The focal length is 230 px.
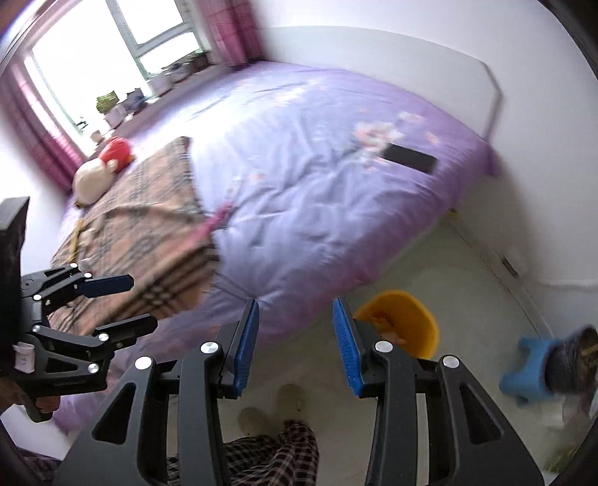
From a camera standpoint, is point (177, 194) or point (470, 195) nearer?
point (177, 194)

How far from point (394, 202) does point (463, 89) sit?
1.840 ft

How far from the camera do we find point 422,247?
947 millimetres

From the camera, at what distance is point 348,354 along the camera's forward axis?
3.30 inches

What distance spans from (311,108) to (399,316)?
0.857 metres

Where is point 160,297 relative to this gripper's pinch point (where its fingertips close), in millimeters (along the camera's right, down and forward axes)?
(-168, 25, 108)

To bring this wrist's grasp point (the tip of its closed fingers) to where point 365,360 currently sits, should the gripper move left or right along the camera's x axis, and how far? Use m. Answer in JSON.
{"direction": "right", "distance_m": 0.023}

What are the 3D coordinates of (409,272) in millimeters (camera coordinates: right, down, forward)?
(482, 115, 909)

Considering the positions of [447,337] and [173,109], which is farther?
[173,109]

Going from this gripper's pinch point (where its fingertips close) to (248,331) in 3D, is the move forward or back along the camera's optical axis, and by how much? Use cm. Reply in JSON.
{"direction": "back", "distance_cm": 3.6}

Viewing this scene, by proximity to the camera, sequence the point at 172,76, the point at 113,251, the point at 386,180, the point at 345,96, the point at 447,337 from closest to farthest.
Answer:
the point at 113,251 < the point at 386,180 < the point at 447,337 < the point at 345,96 < the point at 172,76

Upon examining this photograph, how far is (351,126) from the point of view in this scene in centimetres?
71.9

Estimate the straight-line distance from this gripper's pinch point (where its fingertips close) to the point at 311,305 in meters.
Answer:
0.386

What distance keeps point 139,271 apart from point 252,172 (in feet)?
1.775

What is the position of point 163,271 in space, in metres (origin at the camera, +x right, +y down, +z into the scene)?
(-0.154, 0.029, 0.229)

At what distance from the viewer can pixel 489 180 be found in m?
0.627

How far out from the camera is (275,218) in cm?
57.5

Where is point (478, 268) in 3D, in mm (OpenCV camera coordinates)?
(848, 106, 833)

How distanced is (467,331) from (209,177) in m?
1.194

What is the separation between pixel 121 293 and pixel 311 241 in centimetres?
38.8

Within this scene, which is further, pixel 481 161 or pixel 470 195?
pixel 470 195

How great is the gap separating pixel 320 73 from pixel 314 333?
4.321 ft

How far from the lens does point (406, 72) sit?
66.3 cm

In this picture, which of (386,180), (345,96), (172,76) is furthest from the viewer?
(172,76)

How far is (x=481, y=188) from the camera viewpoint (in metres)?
0.688

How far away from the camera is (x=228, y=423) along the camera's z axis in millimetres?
716

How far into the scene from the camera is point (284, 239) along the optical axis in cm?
52.5
